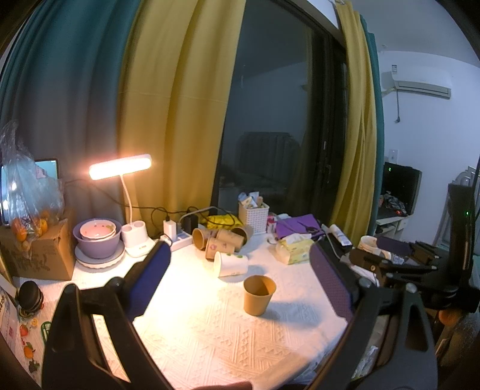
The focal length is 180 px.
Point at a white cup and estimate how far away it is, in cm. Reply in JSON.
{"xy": [227, 264], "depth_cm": 45.0}
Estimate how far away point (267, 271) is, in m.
0.509
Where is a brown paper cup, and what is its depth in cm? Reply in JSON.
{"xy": [259, 287], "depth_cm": 37.8}
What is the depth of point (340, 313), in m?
0.069
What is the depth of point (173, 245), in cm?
55.9
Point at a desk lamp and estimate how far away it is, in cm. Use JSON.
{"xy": [137, 241], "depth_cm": 52.1}
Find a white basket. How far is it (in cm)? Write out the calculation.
Location: (254, 217)
Endpoints: (239, 217), (267, 218)
Size in the image = √((267 − 239)² + (218 − 217)²) = 28 px
Physical size ≈ 11.4 cm
Depth = focal length × physical size ÷ size in the image = 180 × 11.4 ÷ 28 = 73.3 cm
